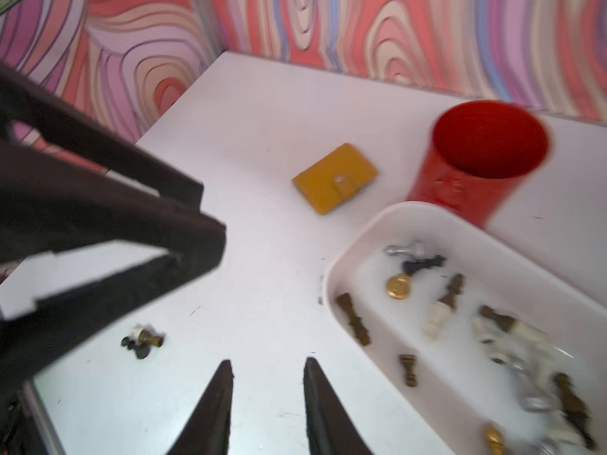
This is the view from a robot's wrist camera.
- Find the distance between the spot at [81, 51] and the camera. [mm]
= 437
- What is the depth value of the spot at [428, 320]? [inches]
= 12.0
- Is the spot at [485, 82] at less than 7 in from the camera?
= no
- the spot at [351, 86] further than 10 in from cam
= yes
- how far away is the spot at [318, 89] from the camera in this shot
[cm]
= 51.8
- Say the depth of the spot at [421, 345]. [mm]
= 295
